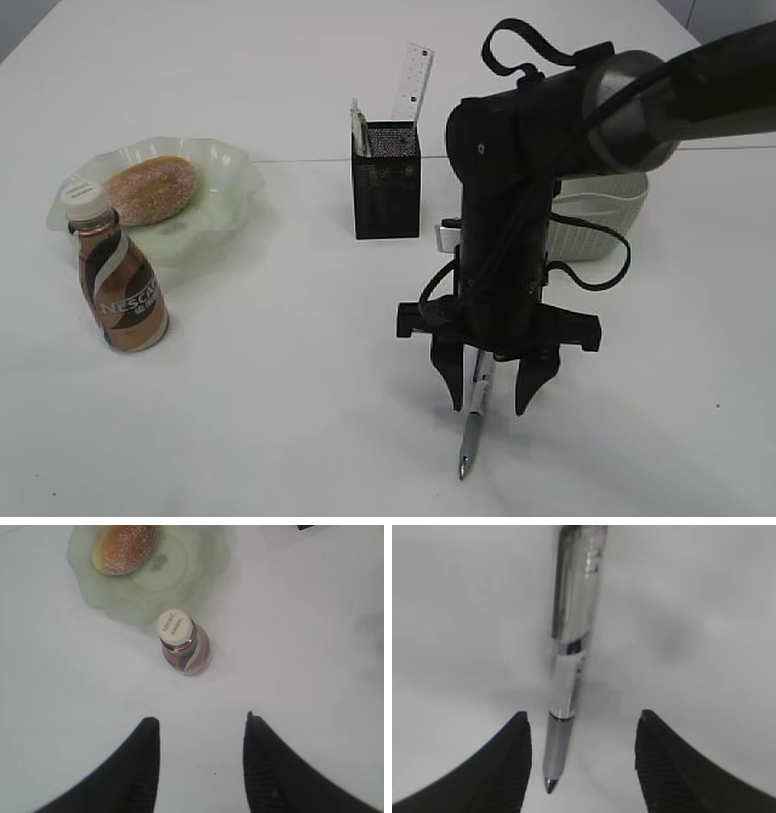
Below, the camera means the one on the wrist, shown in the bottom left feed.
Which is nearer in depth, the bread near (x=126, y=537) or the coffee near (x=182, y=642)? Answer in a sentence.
The bread near (x=126, y=537) and the coffee near (x=182, y=642) differ in depth, and the closer of them is the coffee.
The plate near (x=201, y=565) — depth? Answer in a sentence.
The plate near (x=201, y=565) is at a depth of 464 millimetres.
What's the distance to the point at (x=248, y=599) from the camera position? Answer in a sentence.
From the lens, the point at (x=248, y=599) is about 458 millimetres away.
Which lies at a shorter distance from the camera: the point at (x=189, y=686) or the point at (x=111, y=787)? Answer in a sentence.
Of the point at (x=189, y=686) and the point at (x=111, y=787), the shallower in depth is the point at (x=111, y=787).
